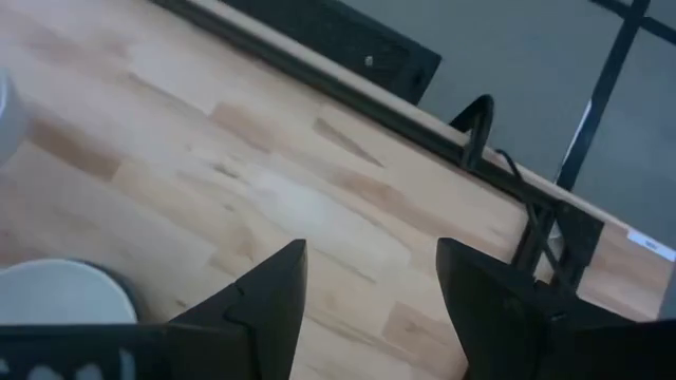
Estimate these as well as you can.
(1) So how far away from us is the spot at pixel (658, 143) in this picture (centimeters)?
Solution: Roughly 142.8 centimeters
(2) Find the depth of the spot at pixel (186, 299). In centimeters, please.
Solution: Roughly 38.3 centimeters
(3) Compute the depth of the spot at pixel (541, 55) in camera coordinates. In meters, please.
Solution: Roughly 1.447 meters
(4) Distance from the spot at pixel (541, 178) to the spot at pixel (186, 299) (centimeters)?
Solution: Roughly 45.3 centimeters
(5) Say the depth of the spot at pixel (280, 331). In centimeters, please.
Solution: Roughly 7.7 centimeters
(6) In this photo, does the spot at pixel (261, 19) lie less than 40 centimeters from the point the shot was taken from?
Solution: No
